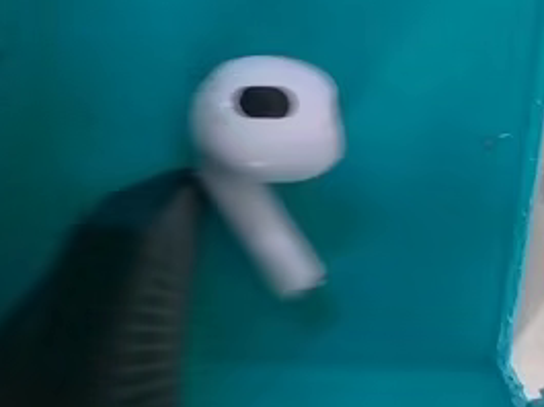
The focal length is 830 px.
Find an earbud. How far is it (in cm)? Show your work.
Location: (263, 116)
Endpoints: (258, 58), (287, 295)
Size in pixels = √((287 − 258)² + (295 − 58)²) = 239 px
Physical size ≈ 3.1 cm
Distance from the camera = focal length × physical size / size in pixels = 830 × 3.1 / 239 = 10.8 cm
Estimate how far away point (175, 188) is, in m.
0.098
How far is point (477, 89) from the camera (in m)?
0.112
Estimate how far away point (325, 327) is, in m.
0.115
